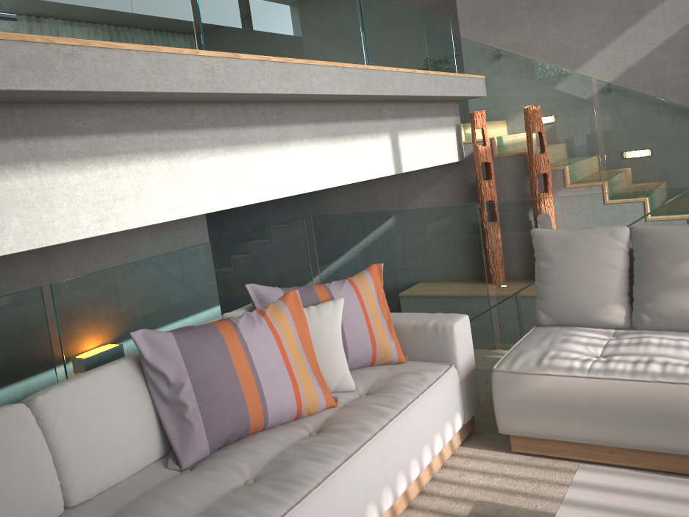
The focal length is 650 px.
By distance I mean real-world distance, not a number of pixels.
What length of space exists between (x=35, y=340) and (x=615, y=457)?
2.62 m

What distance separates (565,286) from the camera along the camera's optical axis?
10.7 feet

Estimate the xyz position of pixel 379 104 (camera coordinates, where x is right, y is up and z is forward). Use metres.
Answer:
(0.26, 1.18, 4.91)

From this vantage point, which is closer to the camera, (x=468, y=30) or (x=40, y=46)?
(x=40, y=46)

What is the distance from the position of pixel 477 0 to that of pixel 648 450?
237 inches

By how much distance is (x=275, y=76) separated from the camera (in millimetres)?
3394

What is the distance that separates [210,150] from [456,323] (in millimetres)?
1541

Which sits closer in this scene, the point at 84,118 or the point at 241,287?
the point at 84,118

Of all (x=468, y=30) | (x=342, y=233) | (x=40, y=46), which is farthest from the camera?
(x=468, y=30)

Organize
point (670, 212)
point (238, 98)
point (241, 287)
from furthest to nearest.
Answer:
point (241, 287)
point (670, 212)
point (238, 98)

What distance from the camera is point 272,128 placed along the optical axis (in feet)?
12.5

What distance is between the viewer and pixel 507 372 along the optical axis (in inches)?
111

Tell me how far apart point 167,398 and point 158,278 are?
1.44 meters

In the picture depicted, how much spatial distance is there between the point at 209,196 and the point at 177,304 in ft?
2.64

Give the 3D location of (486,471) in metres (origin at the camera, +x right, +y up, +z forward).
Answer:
(0.60, -0.89, 2.82)

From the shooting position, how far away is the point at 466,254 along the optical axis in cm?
430

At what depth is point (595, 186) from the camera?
571 centimetres

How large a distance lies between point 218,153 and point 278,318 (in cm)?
121

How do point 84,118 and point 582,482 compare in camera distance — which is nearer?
point 582,482

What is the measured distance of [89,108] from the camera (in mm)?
2783

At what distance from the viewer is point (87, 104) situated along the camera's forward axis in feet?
9.11

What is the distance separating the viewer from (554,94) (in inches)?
229

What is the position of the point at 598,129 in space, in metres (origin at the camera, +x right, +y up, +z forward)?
(2.74, 1.39, 6.91)
